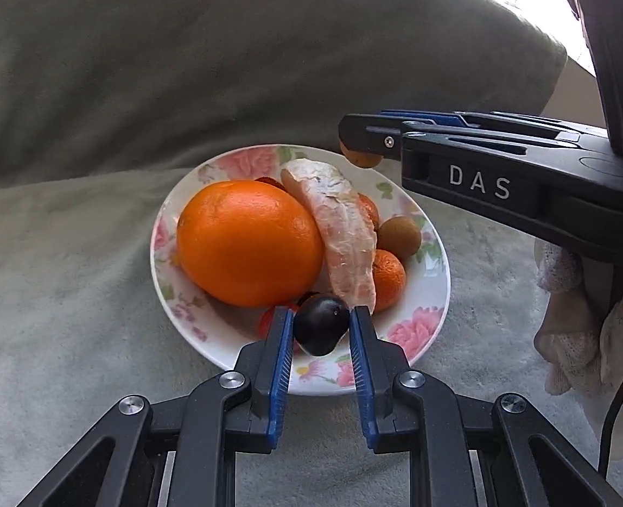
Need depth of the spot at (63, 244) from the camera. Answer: It's 0.176 meters away.
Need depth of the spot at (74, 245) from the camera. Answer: It's 0.178 meters away.
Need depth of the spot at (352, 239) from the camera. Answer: It's 0.163 meters away.
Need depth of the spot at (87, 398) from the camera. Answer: It's 0.131 meters away.
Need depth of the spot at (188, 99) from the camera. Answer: It's 0.229 meters away.
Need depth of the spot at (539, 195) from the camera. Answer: It's 0.065 meters away.
